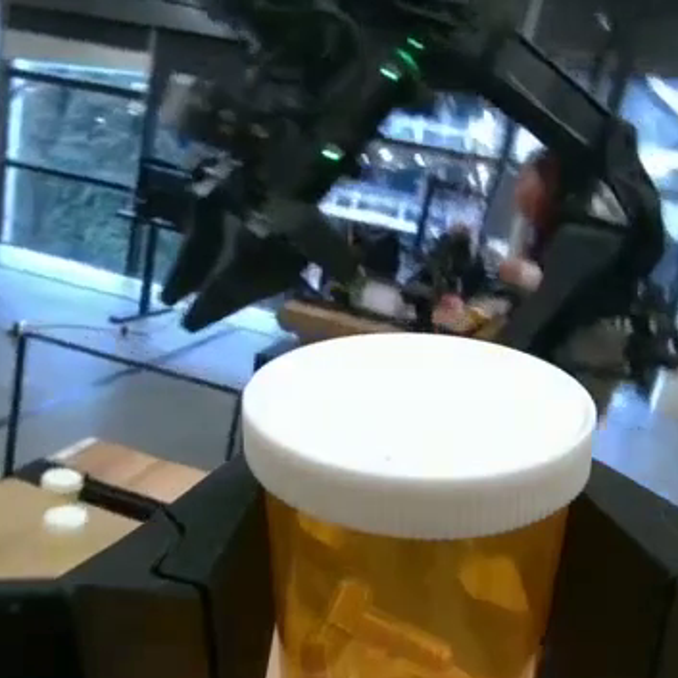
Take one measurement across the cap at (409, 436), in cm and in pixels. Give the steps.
Real span: about 4.1 cm
Edges: (244, 436), (590, 436)
Span in pixels = 590 - 244 = 346 px
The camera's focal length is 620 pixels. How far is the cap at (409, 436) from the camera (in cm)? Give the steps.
Depth = focal length * real span / span in pixels = 620 * 4.1 / 346 = 7.3 cm
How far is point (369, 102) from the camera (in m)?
0.360
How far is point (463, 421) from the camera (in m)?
0.076
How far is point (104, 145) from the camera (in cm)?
444.2
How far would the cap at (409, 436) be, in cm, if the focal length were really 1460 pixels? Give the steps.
Depth = focal length * real span / span in pixels = 1460 * 4.1 / 346 = 17.3 cm
